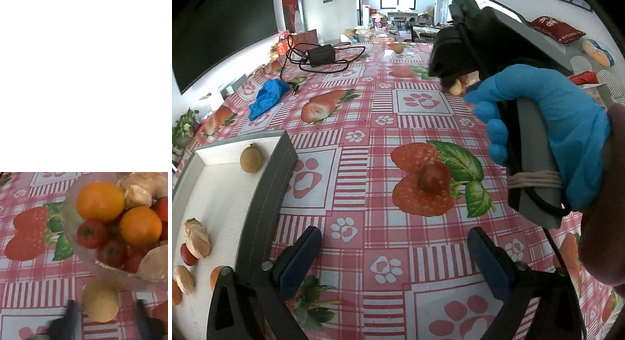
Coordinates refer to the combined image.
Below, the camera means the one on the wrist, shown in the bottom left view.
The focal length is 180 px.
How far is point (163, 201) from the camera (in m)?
0.130
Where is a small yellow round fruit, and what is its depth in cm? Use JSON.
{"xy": [100, 301], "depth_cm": 11.1}
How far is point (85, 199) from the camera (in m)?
0.122
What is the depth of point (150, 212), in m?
0.127
